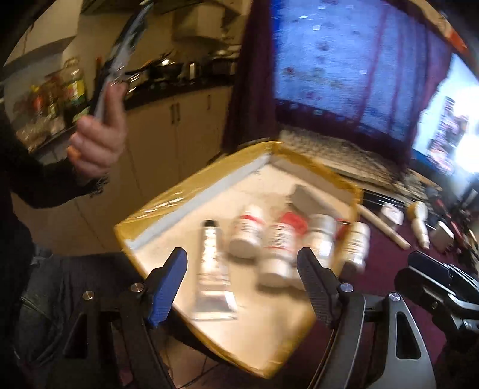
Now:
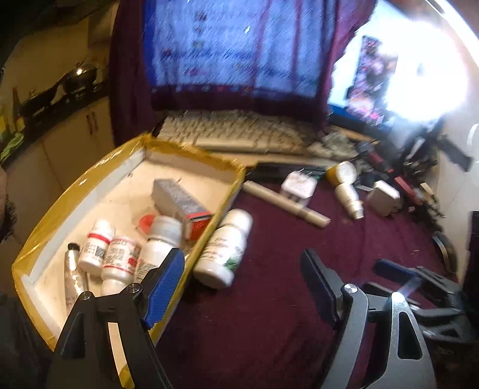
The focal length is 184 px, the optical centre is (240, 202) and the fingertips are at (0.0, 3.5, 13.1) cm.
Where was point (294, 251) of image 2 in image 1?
[389, 263]
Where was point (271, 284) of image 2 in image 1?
[376, 281]
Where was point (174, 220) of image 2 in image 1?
[333, 220]
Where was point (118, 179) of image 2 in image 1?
[246, 174]
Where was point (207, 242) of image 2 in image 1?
[345, 241]
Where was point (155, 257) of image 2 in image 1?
[322, 246]
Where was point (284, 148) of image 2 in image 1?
[379, 181]
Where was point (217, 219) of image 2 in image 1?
[350, 226]
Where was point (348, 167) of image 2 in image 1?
[422, 206]
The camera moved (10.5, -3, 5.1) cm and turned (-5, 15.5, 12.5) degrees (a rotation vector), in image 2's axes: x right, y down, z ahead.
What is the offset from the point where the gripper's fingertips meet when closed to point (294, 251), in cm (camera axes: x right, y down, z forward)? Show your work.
Match in image 1: (389, 263)
Lens distortion: too large to triangulate
Estimated depth ≈ 19.4 cm
Right of the camera ≈ 6.1 cm
Down from the camera ≈ 5.5 cm
From the fingertips = (right, down, depth) - fingertips = (6.1, 5.5, 19.4) - (0.0, 3.5, 13.1) = (6.1, 2.0, 6.3) cm
Would the fingertips close on that exact spot? no
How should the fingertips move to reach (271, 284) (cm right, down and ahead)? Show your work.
Match in image 1: (376, 281)
Lens distortion: too large to triangulate
Estimated depth ≈ 16.4 cm
Right of the camera ≈ 3.0 cm
Down from the camera ≈ 8.0 cm
From the fingertips = (right, down, depth) - fingertips = (3.0, 8.0, 16.4) - (0.0, 3.5, 13.1) = (3.0, 4.5, 3.3) cm
Would the fingertips close on that exact spot? no
